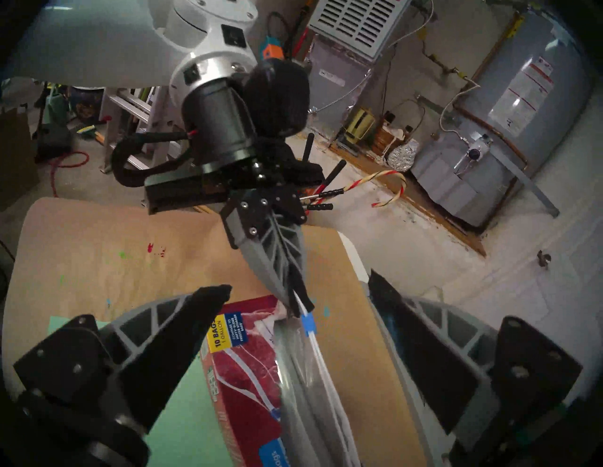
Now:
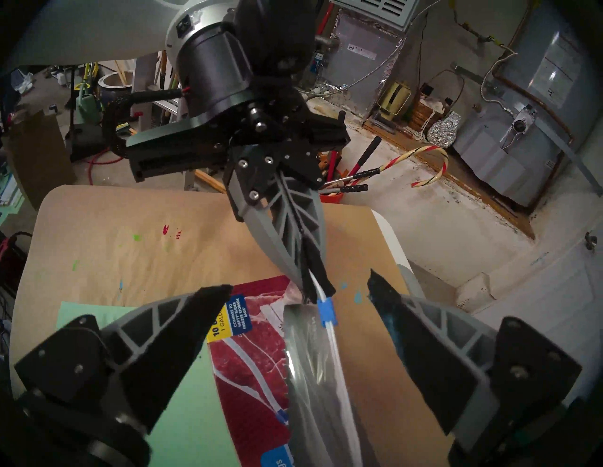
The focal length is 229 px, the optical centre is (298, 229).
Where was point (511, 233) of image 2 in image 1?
[463, 251]
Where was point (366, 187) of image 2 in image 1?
[331, 207]
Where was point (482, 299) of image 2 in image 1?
hidden
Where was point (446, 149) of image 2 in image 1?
[404, 173]
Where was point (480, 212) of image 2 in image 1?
[433, 231]
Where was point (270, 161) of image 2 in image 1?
[265, 202]
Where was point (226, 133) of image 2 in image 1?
[225, 175]
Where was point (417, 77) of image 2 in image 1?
[382, 105]
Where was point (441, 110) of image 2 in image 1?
[401, 137]
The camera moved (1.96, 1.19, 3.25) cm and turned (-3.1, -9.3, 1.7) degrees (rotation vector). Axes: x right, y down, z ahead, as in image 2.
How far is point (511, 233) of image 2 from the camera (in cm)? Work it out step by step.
Same point in image 1: (463, 251)
Lens distortion: too large to triangulate
Estimated depth: about 105.5 cm
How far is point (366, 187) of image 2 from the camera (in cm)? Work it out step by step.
Same point in image 1: (331, 207)
Lens distortion: small
Without the rotation = (331, 207) rotated by (3.1, 9.3, -1.7) degrees = (370, 192)
Disparity in y = 192 - 187 = 5 px, too small to triangulate
Estimated depth: about 85.8 cm
